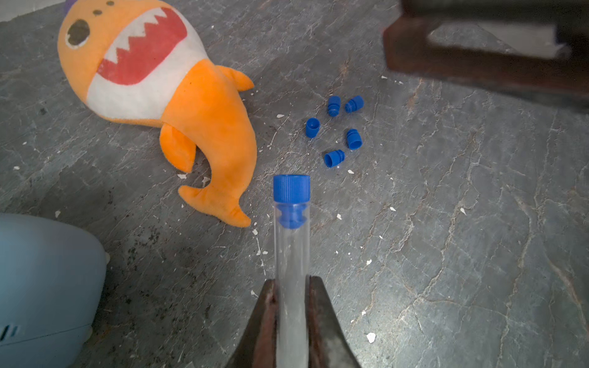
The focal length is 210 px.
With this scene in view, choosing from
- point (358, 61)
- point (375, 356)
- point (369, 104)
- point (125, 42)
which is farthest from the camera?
point (358, 61)

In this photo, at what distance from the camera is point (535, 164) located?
0.260 m

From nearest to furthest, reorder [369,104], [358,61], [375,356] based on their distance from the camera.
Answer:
[375,356] → [369,104] → [358,61]

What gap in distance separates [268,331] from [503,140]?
14.08 inches

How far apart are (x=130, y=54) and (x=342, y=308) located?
26.4 centimetres

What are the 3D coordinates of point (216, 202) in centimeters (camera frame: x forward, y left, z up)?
(18.9, 7.1, -1.5)

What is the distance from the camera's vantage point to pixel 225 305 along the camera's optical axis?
18.2 centimetres

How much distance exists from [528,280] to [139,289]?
0.365 metres

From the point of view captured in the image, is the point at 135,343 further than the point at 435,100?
No

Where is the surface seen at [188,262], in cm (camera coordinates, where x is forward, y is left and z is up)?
(19.1, 9.6, -6.6)

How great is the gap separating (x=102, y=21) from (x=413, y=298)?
34.3cm

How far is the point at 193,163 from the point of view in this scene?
0.728 ft

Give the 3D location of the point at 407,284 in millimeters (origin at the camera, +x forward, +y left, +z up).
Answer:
(201, -106, -88)

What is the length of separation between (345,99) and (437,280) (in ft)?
0.704

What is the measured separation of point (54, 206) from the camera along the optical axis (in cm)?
19.7

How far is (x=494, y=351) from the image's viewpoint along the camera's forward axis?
188 mm

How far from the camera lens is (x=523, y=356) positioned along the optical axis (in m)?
0.188

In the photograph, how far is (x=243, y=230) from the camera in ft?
0.669

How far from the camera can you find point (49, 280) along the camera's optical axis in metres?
0.121

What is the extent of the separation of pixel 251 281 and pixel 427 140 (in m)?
0.254

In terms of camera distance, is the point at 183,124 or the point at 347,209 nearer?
the point at 183,124

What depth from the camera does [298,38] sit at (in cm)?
30.2

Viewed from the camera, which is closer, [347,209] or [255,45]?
[347,209]
